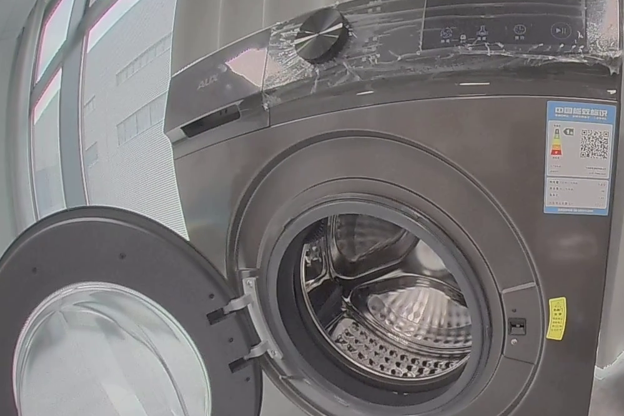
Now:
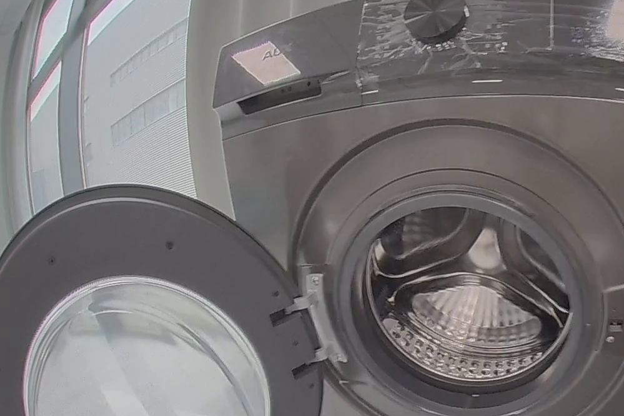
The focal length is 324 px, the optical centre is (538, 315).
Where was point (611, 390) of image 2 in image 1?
[524, 394]
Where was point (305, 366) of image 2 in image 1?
[241, 361]
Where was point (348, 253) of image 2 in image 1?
[271, 259]
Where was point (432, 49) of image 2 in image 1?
[318, 68]
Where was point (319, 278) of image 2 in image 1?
[252, 281]
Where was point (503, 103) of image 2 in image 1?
[383, 112]
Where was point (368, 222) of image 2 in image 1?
[283, 231]
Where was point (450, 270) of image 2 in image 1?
[398, 272]
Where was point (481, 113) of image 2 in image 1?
[366, 124]
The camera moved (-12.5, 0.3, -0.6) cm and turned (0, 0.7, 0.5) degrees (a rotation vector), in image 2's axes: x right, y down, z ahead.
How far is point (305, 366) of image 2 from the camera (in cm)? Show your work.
Match in image 1: (241, 361)
Lens distortion: too large to triangulate
Depth ≈ 36.4 cm
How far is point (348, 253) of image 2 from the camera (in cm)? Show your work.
Match in image 1: (271, 259)
Lens distortion: too large to triangulate
Depth ≈ 34.7 cm
